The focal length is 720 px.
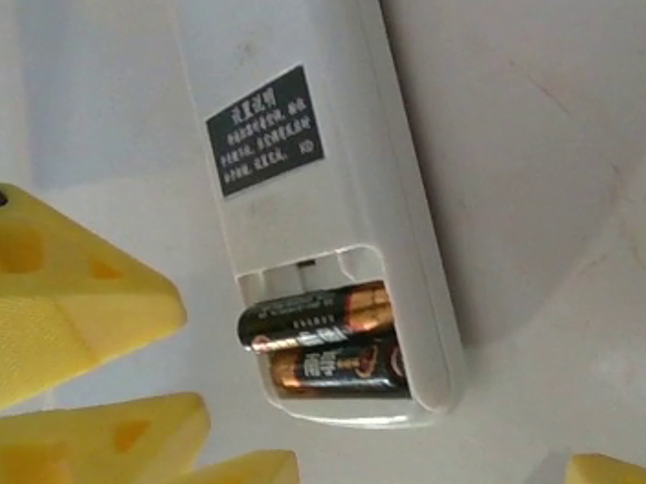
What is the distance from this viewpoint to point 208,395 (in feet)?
0.740

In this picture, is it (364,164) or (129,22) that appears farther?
(129,22)

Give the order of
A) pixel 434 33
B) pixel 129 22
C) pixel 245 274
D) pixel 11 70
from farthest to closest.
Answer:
pixel 11 70, pixel 129 22, pixel 245 274, pixel 434 33

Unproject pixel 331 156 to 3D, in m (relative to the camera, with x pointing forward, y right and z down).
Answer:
(0.128, 0.002, -0.015)

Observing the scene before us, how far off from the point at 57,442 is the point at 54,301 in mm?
27

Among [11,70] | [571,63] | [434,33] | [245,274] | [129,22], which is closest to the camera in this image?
[571,63]

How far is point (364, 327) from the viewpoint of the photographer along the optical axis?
0.439ft

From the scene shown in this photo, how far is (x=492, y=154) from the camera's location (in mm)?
122

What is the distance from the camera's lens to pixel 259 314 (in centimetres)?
15.5

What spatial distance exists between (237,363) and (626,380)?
12.2cm

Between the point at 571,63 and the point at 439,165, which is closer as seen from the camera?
the point at 571,63

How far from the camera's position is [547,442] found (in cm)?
12.3

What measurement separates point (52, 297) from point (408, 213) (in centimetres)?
6.3

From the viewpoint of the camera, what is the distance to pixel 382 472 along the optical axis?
0.163m

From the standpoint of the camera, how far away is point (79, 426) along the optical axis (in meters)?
0.118

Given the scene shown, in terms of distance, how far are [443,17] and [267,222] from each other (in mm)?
53

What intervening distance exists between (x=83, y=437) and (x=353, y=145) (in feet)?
0.208

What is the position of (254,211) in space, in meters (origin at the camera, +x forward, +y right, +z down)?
(0.150, -0.014, -0.006)

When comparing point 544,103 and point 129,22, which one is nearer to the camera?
point 544,103

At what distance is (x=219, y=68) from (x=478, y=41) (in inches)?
2.22

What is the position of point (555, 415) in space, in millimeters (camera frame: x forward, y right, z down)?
(121, 40, 30)

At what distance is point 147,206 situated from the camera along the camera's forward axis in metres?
0.235

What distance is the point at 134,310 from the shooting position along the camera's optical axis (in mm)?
141
